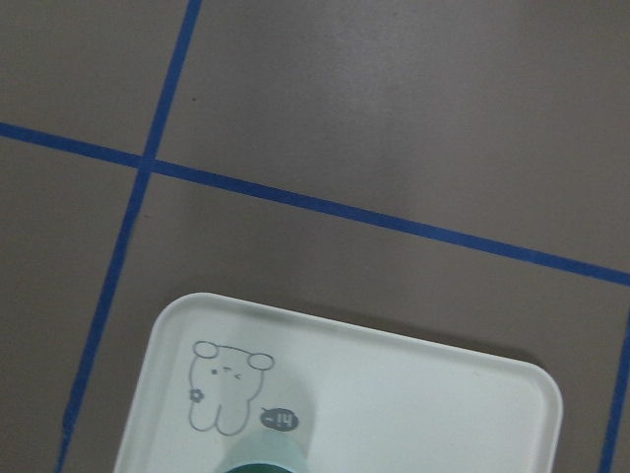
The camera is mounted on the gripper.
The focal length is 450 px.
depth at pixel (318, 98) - 14 inches.
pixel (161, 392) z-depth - 13 inches.
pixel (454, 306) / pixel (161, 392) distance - 9 inches.
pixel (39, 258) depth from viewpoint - 13 inches.
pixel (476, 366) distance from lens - 14 inches.
